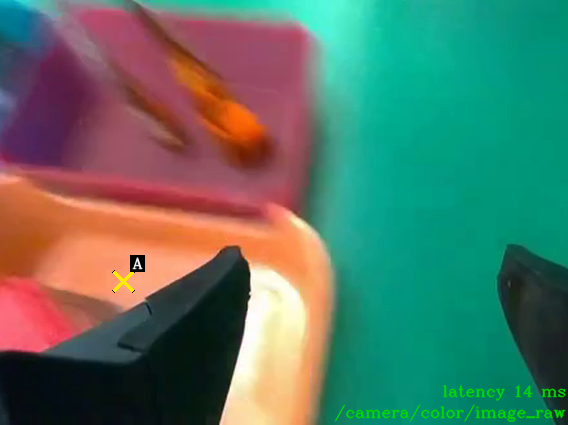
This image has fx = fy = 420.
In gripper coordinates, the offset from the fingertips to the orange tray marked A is 15.1 cm left, 9.3 cm down and 14.4 cm forward.
